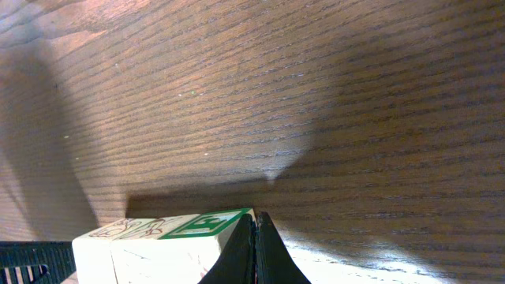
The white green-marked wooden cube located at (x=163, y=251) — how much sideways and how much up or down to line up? left 3.2cm, then down 0.5cm
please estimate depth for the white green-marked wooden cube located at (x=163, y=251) 9.5cm
